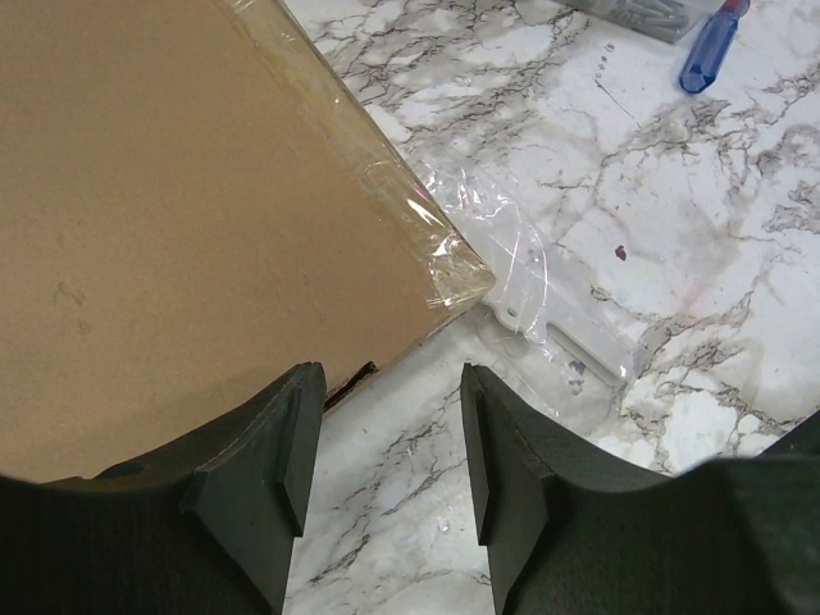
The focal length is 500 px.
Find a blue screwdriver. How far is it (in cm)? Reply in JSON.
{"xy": [710, 49], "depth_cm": 34.6}
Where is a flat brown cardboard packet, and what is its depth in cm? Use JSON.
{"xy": [167, 218], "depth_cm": 17.5}
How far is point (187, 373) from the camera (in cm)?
16.3
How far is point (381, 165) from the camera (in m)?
0.20
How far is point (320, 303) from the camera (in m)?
0.18
